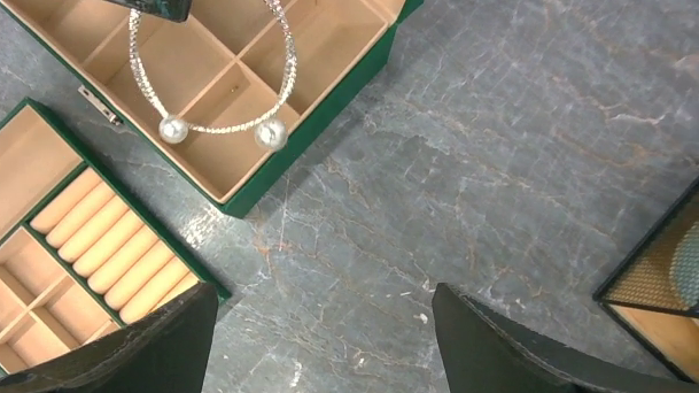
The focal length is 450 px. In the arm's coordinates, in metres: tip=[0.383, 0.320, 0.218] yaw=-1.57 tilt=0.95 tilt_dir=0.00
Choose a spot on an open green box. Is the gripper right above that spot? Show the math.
Open green box: pixel (309, 126)
Going straight down, the gripper lands at: (326, 280)
Offset right in the image ~ -0.011 m
Offset up in the image ~ 0.108 m
Image right, in the arm's axes = (cos(yaw), sin(yaw)) = (cos(-1.57), sin(-1.57)) = (0.001, -1.000)
Image up, in the arm's axes = (-sin(yaw), cos(yaw)) = (1.000, 0.001)
Move = offset right * image right + offset up * image up = -0.011 * (0.001, -1.000) + 0.108 * (1.000, 0.001) = (0.108, 0.011) m
Target = tip + move = (0.383, 0.320) + (0.108, 0.011) = (0.491, 0.331) m
Distance to move = sqrt(0.108**2 + 0.011**2) = 0.109 m
Lined up (within 0.02 m)? 0.109 >= 0.02, so no
